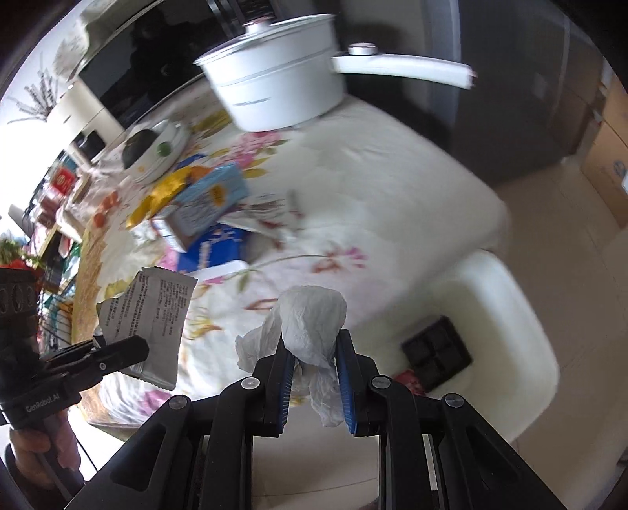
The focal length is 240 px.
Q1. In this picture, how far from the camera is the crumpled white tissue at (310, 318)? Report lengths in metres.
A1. That's 0.108 m.

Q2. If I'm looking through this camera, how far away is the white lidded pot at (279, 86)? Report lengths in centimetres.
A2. Around 26.4 cm.

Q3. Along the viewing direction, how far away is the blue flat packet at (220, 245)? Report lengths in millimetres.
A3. I'd estimate 243 mm.

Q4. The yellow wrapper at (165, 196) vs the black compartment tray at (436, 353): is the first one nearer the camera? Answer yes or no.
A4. yes

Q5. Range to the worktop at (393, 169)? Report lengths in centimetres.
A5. 25.7 cm, roughly.

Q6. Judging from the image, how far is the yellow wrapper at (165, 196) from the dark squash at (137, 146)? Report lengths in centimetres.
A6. Close to 25.4 cm.

